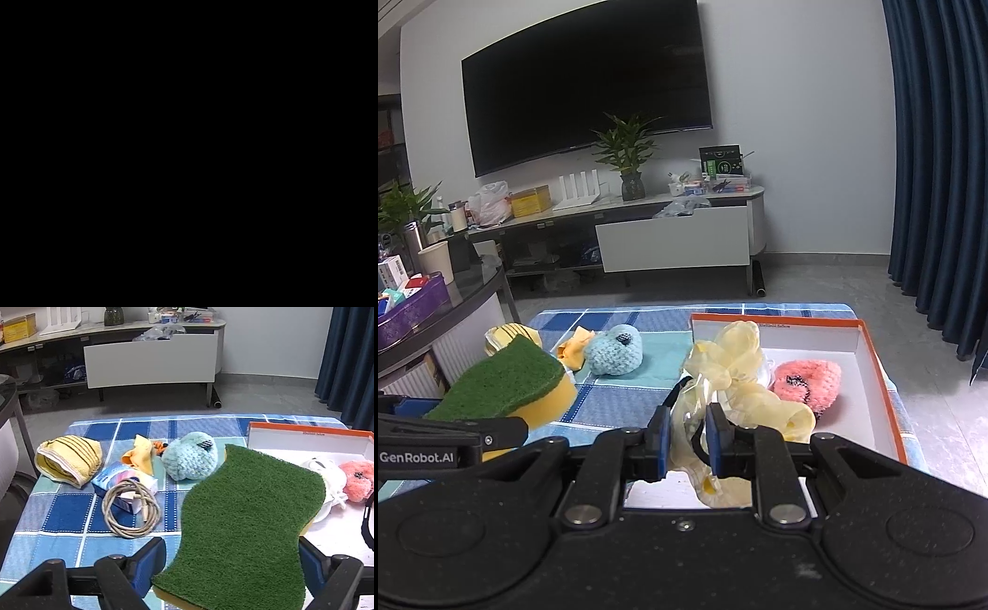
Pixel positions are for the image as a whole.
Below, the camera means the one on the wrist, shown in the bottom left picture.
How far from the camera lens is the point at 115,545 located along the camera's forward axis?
11.43 inches

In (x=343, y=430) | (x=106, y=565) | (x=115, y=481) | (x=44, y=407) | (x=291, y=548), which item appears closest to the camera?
(x=106, y=565)

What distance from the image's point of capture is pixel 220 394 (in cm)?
153.9

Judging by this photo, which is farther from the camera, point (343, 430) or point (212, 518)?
point (343, 430)

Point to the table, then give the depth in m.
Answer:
(52, 519), 0.320 m

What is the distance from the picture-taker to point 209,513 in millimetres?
134

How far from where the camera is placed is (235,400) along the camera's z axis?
4.889 feet

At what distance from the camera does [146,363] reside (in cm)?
116.9

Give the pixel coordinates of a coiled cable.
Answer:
[131, 511]

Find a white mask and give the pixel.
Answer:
[325,474]

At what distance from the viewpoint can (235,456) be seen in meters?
0.16

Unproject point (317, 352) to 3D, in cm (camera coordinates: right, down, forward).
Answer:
(78.2, -67.9, 153.6)

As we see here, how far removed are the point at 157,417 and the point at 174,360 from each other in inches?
28.45

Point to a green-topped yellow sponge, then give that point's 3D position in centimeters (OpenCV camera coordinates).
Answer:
(249,534), at (2.8, 3.5, 12.5)

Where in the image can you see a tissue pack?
[115, 474]

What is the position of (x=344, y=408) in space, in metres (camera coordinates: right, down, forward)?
(0.800, -0.272, 1.282)

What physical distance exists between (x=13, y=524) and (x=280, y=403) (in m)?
1.39

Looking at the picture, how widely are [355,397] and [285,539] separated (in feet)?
4.52

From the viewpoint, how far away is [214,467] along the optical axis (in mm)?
370

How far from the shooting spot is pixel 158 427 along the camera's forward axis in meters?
0.51

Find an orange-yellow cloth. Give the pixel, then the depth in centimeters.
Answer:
[141, 458], 38.7 centimeters

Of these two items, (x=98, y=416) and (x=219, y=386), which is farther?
(x=219, y=386)

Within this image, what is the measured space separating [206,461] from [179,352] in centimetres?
91.7
